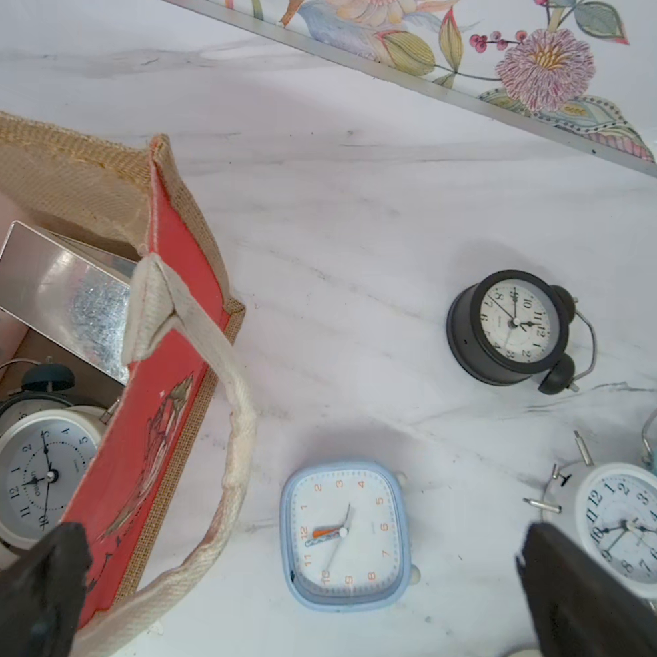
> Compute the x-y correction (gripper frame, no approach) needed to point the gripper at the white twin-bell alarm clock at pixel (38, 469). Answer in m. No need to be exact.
The sideways and vertical offset from the gripper's axis to the white twin-bell alarm clock at pixel (38, 469) is 0.16 meters to the left and 0.12 meters down.
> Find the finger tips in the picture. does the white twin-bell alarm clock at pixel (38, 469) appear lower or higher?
The white twin-bell alarm clock at pixel (38, 469) is higher in the picture.
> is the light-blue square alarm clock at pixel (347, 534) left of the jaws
no
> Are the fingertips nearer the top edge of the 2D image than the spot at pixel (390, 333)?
No.
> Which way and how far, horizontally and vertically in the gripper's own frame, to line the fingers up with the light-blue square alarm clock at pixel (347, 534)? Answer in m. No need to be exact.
Go 0.03 meters to the right and 0.20 meters down.
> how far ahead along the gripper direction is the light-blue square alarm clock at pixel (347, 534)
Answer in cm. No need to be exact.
Still 16 centimeters.
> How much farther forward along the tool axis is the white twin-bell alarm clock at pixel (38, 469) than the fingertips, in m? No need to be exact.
Something like 0.13 meters.
